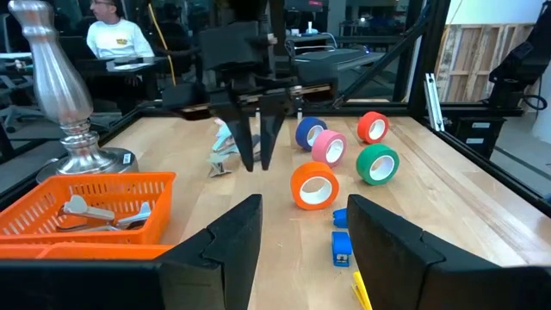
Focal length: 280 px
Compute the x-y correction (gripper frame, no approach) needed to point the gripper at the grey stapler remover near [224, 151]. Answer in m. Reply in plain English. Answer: You'd move 0.113 m to the left and 0.113 m down.
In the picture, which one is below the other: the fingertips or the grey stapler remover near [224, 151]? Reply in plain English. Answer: The fingertips appear below the grey stapler remover near [224, 151] in the picture.
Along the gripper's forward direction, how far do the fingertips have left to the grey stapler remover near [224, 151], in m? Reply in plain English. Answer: The grey stapler remover near [224, 151]: 0.404 m.
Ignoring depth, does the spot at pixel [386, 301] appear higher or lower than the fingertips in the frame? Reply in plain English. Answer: The spot at pixel [386, 301] is lower in the frame.
